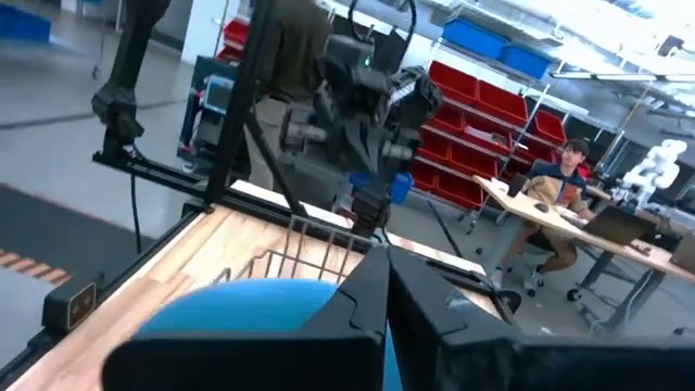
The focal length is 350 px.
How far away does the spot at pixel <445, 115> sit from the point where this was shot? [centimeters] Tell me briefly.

362 centimeters from the camera.

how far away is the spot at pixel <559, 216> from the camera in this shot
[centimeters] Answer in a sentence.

The camera is 246 centimeters from the spot at pixel <559, 216>.

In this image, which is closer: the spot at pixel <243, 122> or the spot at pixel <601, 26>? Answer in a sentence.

The spot at pixel <243, 122> is the nearer one.

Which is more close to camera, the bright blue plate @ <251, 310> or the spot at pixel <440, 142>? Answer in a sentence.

The bright blue plate @ <251, 310> is the nearer one.

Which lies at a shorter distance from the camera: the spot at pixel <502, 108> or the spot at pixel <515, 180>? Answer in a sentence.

The spot at pixel <515, 180> is closest.

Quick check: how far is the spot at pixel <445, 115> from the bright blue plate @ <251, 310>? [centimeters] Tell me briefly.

approx 371 centimeters

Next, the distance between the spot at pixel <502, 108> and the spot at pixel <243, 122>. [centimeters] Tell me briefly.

Roughly 342 centimeters in a straight line.

